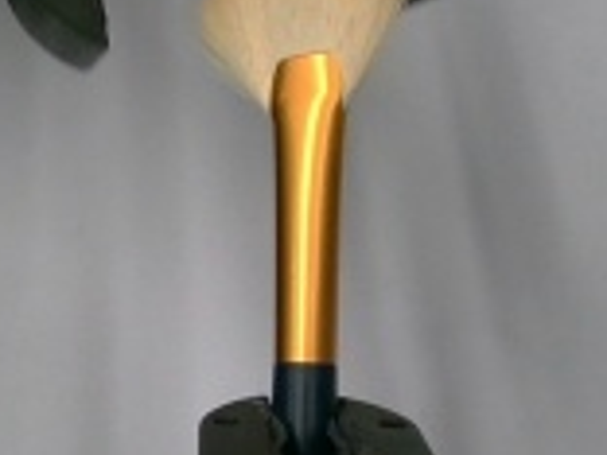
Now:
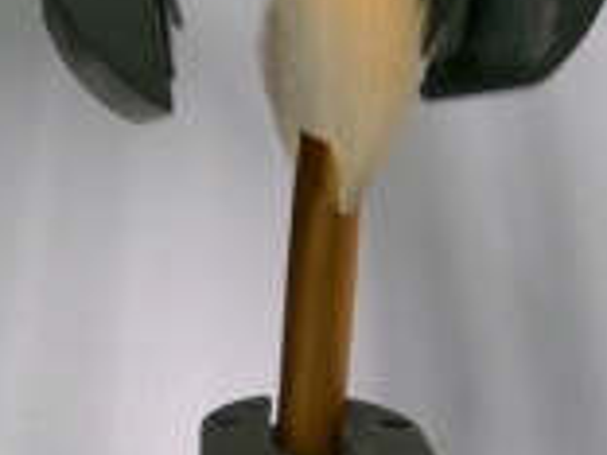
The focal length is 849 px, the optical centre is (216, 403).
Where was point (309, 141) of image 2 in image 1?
moved
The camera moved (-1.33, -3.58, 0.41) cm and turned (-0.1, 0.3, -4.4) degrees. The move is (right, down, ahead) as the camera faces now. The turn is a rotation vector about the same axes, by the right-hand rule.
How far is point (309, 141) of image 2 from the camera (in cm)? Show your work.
Same point in image 1: it moved, so can't triangulate
Depth by eye: about 8.3 cm
